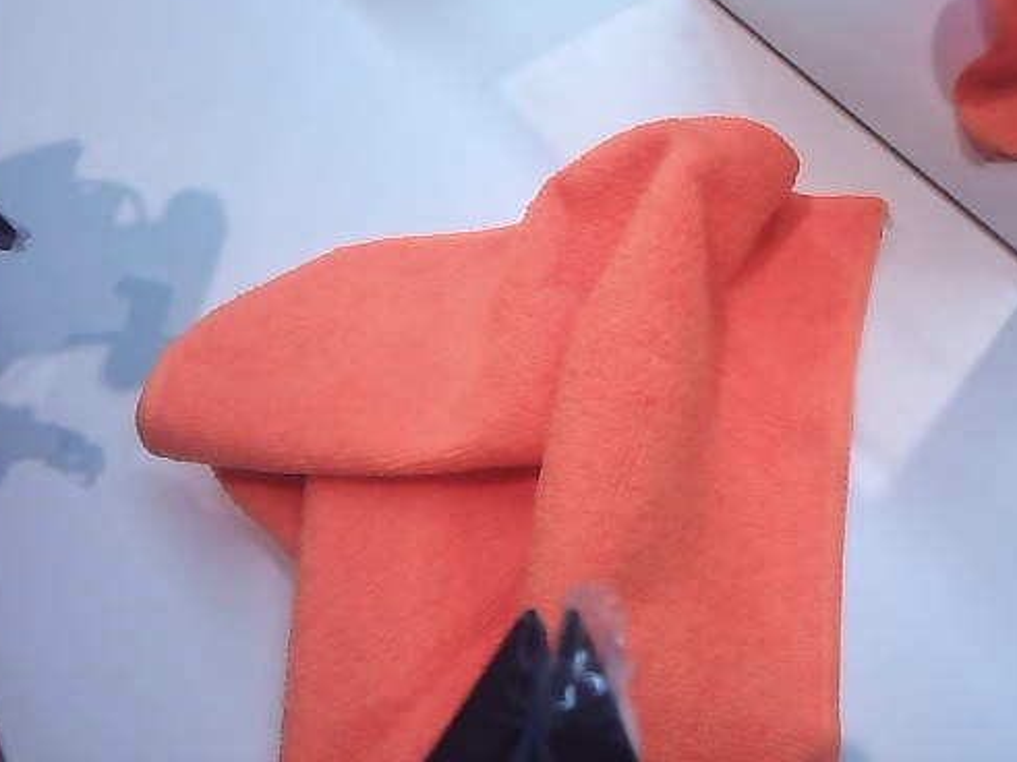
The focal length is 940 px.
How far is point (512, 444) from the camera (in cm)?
27.5
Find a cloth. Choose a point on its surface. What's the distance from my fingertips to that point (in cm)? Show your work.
Where the fingertips would meet: pixel (555, 628), depth: about 9.6 cm
Cloth: pixel (597, 390), depth: about 25.8 cm
Forward = object depth - fingertip depth = 25.8 - 9.6 = 16.2 cm
Right of the fingertips: about -0.4 cm
Down from the fingertips: about -0.2 cm
Total distance = sqrt(forward^2 + right^2 + down^2) = sqrt(16.2^2 + (-0.4)^2 + (-0.2)^2) = 16.2 cm
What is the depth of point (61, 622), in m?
0.292
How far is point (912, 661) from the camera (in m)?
0.257
